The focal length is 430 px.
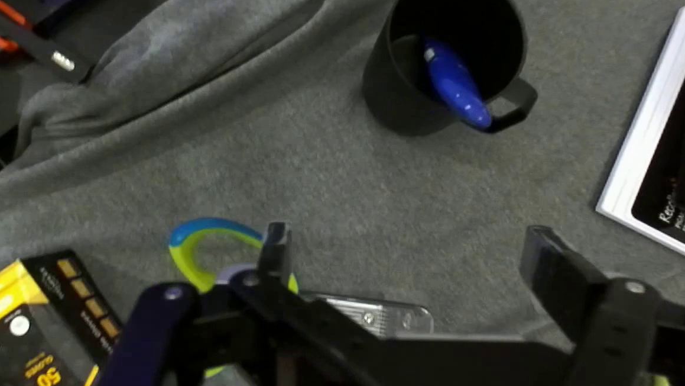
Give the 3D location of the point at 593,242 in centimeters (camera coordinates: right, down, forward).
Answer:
(20.4, 4.0, 35.9)

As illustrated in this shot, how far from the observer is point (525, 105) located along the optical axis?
271mm

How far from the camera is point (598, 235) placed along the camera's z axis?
1.180 ft

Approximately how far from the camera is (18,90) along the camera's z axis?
1.058ft

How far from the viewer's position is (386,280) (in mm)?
340

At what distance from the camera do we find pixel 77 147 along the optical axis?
1.031 ft

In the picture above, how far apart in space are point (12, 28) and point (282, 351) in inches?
12.99

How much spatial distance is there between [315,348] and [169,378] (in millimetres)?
28

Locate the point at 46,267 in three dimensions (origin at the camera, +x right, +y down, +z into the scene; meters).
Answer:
(-0.194, 0.049, 0.279)

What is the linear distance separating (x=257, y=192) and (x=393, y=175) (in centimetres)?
10.7

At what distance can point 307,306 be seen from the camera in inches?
3.76

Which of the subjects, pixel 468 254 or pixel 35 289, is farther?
pixel 468 254

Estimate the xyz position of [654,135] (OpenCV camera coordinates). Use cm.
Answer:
(25.0, -4.6, 35.5)

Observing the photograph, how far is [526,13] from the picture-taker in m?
0.368

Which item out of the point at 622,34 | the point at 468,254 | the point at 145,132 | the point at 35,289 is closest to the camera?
the point at 35,289

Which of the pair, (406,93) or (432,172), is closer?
(406,93)

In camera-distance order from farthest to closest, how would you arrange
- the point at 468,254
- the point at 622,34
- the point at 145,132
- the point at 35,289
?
the point at 622,34
the point at 468,254
the point at 145,132
the point at 35,289

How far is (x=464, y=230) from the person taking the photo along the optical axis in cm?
34.9

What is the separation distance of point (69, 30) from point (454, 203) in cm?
33.1

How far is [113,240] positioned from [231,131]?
120 millimetres

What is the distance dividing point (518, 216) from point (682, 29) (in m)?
0.207

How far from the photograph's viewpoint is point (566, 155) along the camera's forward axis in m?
0.362

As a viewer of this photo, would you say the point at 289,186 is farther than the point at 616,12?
No
